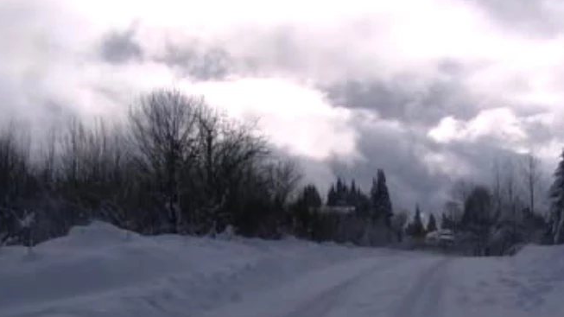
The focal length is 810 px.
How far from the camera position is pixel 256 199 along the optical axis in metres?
53.2

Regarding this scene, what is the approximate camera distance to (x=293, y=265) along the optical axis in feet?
90.3

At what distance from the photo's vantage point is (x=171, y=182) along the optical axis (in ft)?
150

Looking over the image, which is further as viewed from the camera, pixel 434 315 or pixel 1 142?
pixel 1 142

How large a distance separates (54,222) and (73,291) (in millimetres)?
26616

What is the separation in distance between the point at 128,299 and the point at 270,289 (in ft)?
19.7

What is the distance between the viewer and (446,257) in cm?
3656

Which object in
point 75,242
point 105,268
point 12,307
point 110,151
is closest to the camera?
point 12,307

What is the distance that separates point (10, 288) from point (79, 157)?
153 ft

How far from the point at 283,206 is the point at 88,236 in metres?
38.1

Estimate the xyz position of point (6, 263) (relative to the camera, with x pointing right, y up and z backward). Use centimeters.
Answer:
(-536, -205, -1616)

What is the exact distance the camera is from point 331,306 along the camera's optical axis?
15686mm

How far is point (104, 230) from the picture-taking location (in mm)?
23586

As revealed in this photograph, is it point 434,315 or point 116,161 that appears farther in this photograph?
point 116,161

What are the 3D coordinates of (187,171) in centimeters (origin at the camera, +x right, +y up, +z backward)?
(-535, -73, -4655)

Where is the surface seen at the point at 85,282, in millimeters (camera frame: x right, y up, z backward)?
(-3908, -2467, -16487)

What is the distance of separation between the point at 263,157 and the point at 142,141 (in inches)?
466

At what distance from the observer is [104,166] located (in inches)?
2236

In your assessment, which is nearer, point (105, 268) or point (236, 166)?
point (105, 268)

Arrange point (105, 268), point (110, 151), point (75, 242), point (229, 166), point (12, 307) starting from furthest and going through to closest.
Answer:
1. point (110, 151)
2. point (229, 166)
3. point (75, 242)
4. point (105, 268)
5. point (12, 307)

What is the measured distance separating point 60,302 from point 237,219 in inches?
1358

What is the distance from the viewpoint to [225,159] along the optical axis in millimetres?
49691

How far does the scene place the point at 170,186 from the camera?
1794 inches
